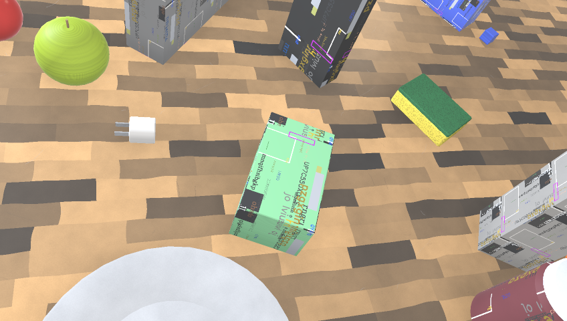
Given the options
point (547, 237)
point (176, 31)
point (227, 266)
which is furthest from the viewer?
point (176, 31)

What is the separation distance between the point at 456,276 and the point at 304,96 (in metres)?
0.303

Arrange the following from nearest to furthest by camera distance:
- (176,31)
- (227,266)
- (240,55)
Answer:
(227,266)
(176,31)
(240,55)

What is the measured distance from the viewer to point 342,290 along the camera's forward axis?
461 millimetres

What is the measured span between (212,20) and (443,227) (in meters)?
0.437

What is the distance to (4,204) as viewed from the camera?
419mm

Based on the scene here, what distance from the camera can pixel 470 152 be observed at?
628 mm

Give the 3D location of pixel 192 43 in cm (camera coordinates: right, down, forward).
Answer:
(-12.8, -16.4, 60.1)

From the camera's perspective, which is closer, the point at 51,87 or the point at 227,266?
the point at 227,266

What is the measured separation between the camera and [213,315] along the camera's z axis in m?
0.410

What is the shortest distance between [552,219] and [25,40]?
64.5 centimetres

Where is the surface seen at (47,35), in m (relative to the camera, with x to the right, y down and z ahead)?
(-0.253, -0.135, 0.459)

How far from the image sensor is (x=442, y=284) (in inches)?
19.58

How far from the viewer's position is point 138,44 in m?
0.557

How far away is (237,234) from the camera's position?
45.9 cm

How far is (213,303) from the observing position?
0.414m

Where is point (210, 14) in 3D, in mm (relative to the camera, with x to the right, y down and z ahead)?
(-108, -215, 630)

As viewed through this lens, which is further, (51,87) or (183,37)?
(183,37)

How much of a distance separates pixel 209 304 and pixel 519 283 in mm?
306

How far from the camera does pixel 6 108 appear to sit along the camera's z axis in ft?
1.558

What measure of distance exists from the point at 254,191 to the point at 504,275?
33.8 cm

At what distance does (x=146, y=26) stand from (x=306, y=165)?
0.267 meters
